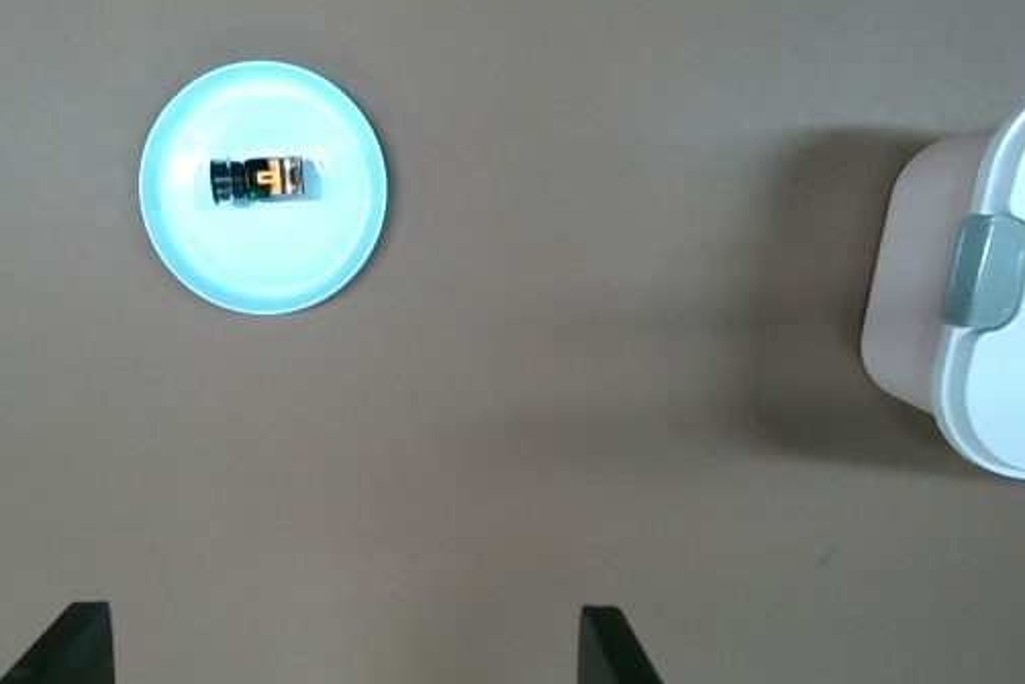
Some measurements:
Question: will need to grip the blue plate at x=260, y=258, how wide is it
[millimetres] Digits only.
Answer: 184

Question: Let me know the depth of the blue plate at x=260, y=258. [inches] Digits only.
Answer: 23.8

